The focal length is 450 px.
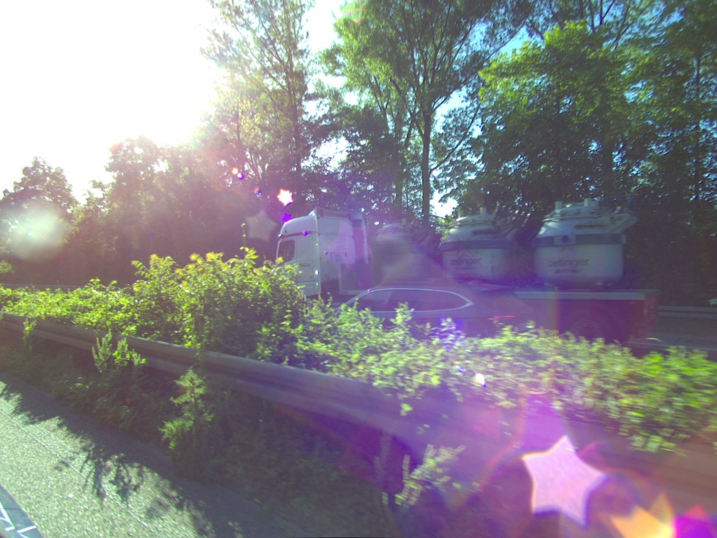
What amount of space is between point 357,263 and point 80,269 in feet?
150

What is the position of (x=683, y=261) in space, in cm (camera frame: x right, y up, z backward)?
(624, 14, -879)

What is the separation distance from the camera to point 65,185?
6481 cm

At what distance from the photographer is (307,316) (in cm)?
535

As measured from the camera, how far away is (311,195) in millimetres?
36098

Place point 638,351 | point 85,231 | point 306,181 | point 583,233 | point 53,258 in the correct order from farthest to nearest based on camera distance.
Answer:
1. point 53,258
2. point 85,231
3. point 306,181
4. point 583,233
5. point 638,351

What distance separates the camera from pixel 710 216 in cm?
874

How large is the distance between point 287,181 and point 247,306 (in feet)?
92.5

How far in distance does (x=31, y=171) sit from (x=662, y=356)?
75.8m

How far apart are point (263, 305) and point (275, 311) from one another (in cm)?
17

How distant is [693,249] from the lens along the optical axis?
8796 mm

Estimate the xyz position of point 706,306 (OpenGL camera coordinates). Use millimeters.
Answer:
(6646, -692, -8766)

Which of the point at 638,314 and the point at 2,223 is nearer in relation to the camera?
the point at 638,314

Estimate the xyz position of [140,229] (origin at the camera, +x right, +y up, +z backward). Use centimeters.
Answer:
(-1867, 326, -3761)

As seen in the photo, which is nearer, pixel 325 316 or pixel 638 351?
pixel 638 351

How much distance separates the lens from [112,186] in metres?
39.1

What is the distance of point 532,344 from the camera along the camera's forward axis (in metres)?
6.24

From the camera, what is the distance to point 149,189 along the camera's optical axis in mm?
39583

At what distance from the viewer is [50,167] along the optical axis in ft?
207

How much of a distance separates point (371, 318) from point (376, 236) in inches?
387

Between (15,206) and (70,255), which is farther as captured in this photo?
(15,206)

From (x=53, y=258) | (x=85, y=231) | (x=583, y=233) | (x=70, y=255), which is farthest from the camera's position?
(x=53, y=258)

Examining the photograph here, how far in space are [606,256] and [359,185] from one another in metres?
21.8
